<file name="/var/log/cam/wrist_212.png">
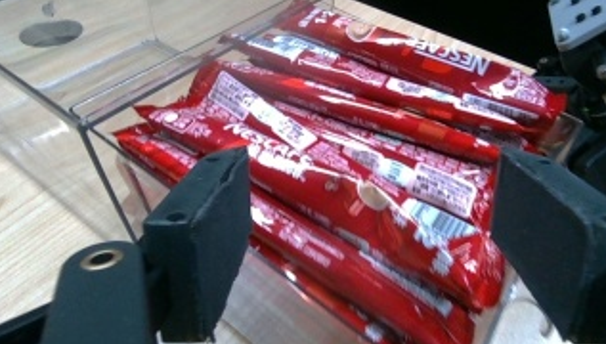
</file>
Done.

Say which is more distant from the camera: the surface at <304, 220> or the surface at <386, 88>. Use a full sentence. In terms of distance to the camera, between the surface at <304, 220> and the surface at <386, 88> the larger belongs to the surface at <386, 88>.
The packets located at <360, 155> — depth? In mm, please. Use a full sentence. The depth at the packets located at <360, 155> is 165 mm.
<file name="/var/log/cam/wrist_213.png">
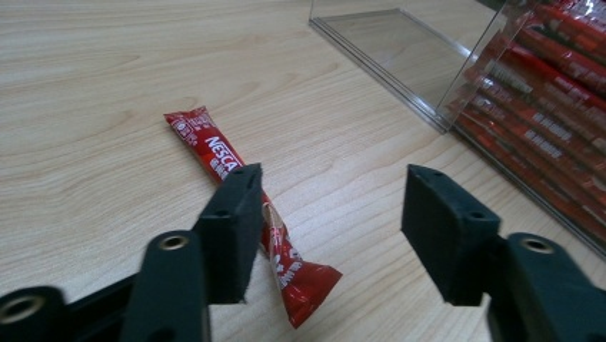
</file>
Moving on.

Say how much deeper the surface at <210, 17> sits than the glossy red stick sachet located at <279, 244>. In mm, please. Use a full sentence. The camera's distance to the surface at <210, 17> is greater than its distance to the glossy red stick sachet located at <279, 244> by 153 mm.
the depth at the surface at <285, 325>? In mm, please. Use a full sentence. The surface at <285, 325> lies at roughly 131 mm from the camera.
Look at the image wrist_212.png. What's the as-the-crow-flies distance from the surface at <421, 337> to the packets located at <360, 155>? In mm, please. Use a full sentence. The real-world distance between the surface at <421, 337> and the packets located at <360, 155> is approximately 72 mm.
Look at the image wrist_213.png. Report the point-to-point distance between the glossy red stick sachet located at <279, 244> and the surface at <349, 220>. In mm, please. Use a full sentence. The glossy red stick sachet located at <279, 244> and the surface at <349, 220> are 50 mm apart.
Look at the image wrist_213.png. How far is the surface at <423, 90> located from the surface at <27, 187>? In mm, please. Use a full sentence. Measured in 3D, the distance from the surface at <423, 90> to the surface at <27, 187> is 282 mm.
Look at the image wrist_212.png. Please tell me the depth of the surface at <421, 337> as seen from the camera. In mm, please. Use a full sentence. In camera coordinates, the surface at <421, 337> has a depth of 118 mm.
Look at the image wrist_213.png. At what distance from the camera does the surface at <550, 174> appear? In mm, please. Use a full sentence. From the look of it, the surface at <550, 174> is 199 mm from the camera.
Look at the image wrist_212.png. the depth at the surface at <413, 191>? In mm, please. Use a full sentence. The camera sees the surface at <413, 191> at a depth of 156 mm.
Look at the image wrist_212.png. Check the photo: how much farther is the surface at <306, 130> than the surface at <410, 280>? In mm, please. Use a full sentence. Along the optical axis, the surface at <306, 130> lies beyond the surface at <410, 280> by 40 mm.
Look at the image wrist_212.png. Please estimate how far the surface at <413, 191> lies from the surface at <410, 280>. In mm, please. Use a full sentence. The real-world distance between the surface at <413, 191> and the surface at <410, 280> is approximately 40 mm.
